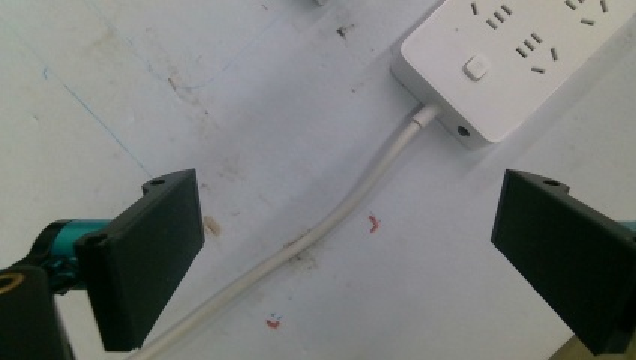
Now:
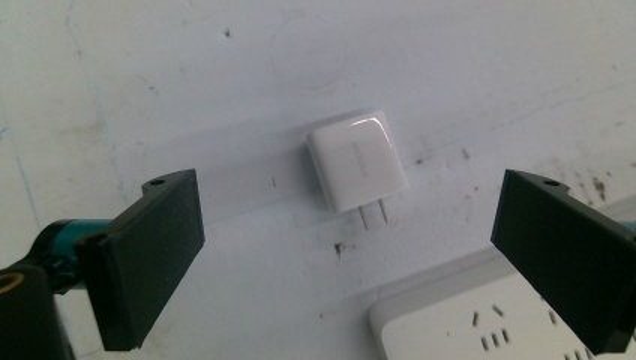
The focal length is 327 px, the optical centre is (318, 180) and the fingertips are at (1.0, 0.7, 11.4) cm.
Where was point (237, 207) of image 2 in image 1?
[246, 39]
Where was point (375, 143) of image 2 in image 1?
out of view
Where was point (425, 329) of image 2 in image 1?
[436, 34]
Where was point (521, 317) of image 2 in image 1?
out of view
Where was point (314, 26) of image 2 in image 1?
out of view
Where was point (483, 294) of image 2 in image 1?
out of view
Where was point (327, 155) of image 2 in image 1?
out of view
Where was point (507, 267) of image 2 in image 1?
out of view
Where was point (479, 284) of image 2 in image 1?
out of view
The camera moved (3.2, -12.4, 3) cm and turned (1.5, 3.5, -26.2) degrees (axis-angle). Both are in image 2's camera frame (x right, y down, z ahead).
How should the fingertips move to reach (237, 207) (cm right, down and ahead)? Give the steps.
Match in image 1: (246, 39)
Lens distortion: small
Without the rotation = (246, 39) rotated by (-1.5, -3.5, 26.2) degrees = (294, 26)
Disparity in y = 26 - 207 = -181 px
Pixels from centre = 26 - 180 = -154 px
Depth = (focal length * move down - pixels from centre * move ahead) / disparity = (327 * (-12.4) - (-154) * 3) / (-181) = (-4054.8 - (-462)) / (-181) = -3592.8 / (-181) = 19.8 cm
Right of the camera = (x - centre x) * depth / focal length = (237 - 318) * 19.8 / 327 = -4.9 cm
Down from the camera = (y - centre y) * depth / focal length = (207 - 180) * 19.8 / 327 = 1.6 cm
From the fingertips = (right, down, depth) - fingertips = (-4.9, 1.6, 19.8) - (1.0, 0.7, 11.4) = (-5.9, 0.9, 8.4) cm
Between the fingers? no
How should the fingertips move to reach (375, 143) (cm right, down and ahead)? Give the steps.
Match in image 1: out of view, so can't triangulate
Depth by eye ≈ 17.9 cm
Right of the camera = (x - centre x) * depth / focal length = (375 - 318) * 17.9 / 327 = 3.1 cm
Down from the camera = (y - centre y) * depth / focal length = (143 - 180) * 17.9 / 327 = -2.0 cm
From the fingertips = (right, down, depth) - fingertips = (3.1, -2.0, 17.9) - (1.0, 0.7, 11.4) = (2.1, -2.7, 6.5) cm
Between the fingers? no
